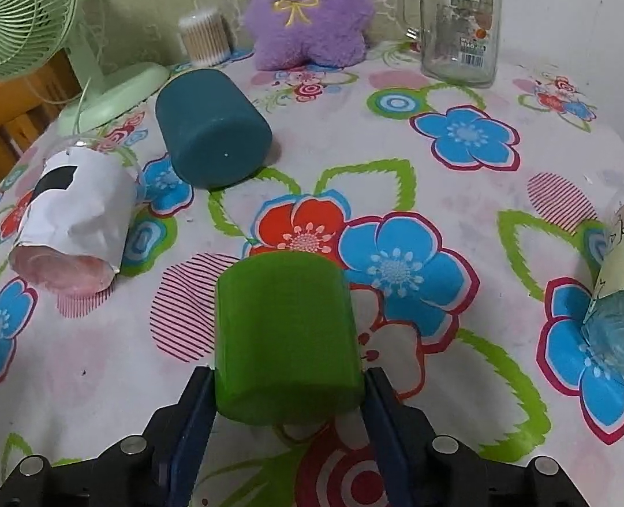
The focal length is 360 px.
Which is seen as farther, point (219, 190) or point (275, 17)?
point (275, 17)

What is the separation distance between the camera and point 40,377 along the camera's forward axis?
0.149 meters

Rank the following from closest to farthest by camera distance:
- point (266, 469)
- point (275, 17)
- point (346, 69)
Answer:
1. point (266, 469)
2. point (275, 17)
3. point (346, 69)

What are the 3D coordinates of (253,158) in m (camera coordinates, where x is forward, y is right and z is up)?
(0.215, -0.036, 0.060)

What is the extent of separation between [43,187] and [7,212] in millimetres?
225

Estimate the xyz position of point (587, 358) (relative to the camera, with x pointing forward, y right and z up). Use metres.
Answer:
(0.123, 0.129, -0.044)

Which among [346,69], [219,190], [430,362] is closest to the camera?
[430,362]

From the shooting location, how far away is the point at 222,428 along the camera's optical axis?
0.128m

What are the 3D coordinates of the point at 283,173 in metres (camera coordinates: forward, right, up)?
(0.226, -0.018, 0.052)

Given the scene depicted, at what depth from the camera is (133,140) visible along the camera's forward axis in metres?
0.302

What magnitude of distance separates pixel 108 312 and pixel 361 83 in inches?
11.12

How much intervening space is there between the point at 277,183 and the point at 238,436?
0.150 metres

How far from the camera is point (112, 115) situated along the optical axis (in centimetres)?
35.5

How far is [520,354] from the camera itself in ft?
0.430

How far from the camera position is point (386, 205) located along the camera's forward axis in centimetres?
19.6

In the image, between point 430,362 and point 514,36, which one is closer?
point 430,362

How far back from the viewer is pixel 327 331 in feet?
0.349

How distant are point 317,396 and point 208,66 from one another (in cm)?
44.5

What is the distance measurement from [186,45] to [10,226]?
311 millimetres

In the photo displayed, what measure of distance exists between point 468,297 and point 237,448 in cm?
12.0

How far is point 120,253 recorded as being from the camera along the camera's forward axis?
0.175 meters

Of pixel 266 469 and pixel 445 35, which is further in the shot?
pixel 445 35

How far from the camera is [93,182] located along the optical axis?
0.530 feet
